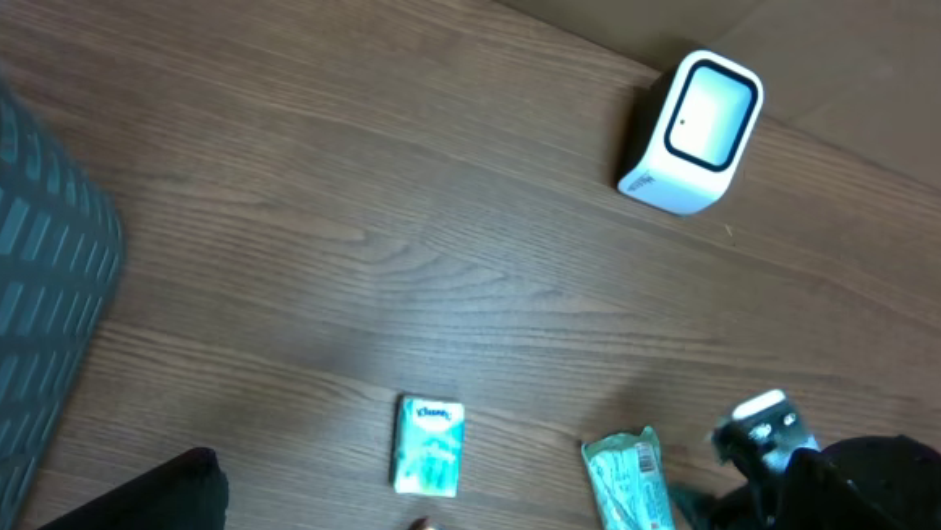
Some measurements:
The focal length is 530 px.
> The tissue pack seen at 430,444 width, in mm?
Close to 57 mm.
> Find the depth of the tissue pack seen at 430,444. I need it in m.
The camera is 0.417 m from the tissue pack seen at 430,444.
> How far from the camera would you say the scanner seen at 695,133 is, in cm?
Around 46.2 cm.
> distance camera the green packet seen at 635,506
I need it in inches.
Looks like 17.9 in.
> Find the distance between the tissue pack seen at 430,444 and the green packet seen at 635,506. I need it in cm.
Roughly 19.0 cm.
